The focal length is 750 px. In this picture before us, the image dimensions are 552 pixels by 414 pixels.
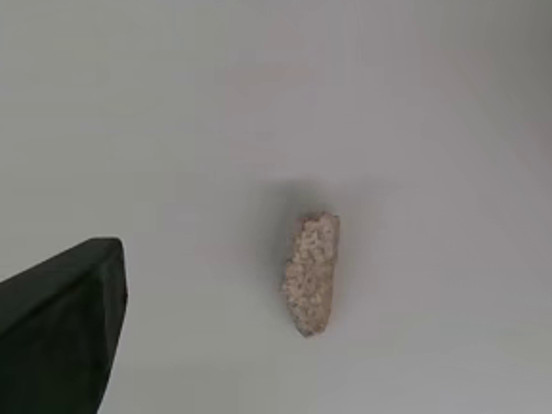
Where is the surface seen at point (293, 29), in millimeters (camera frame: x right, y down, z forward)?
(11, -104, 432)

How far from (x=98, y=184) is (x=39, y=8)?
0.11 meters

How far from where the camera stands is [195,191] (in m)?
0.43

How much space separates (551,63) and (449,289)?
0.15m

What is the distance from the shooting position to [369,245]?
1.408 ft

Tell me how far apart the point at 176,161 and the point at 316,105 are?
0.281 feet

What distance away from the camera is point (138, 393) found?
0.43m

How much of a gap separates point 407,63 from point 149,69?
149mm

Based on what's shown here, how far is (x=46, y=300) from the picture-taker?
8.6cm

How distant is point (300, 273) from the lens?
393 millimetres

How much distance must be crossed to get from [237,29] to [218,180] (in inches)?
3.48

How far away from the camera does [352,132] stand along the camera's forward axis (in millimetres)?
430

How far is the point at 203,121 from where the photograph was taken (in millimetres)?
431

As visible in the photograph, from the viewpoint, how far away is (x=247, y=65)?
1.416 ft

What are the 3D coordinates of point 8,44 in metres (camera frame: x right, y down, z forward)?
(-0.152, -0.093, 0.433)

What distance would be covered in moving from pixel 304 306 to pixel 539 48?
0.676 feet

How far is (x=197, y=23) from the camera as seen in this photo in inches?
17.02

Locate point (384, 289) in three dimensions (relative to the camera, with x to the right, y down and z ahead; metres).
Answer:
(0.063, 0.047, 0.428)
